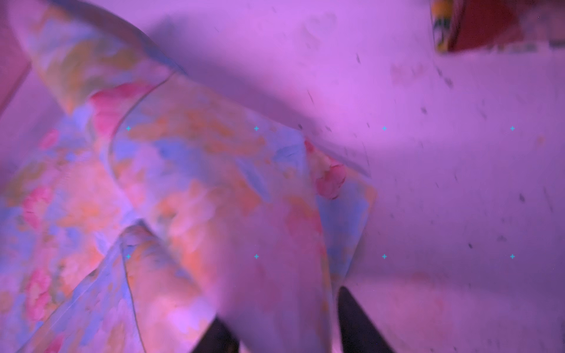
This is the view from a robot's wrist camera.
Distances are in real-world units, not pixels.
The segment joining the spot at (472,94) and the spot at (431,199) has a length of 0.098 m.
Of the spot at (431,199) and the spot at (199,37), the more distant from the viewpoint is the spot at (199,37).
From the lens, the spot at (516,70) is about 0.172 m away.
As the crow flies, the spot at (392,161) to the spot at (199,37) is 0.275 m.
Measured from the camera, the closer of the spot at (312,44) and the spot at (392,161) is the spot at (392,161).
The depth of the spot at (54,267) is 0.200 m.
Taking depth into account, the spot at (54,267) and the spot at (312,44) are 0.344 m apart.
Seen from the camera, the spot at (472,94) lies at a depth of 0.175 m.
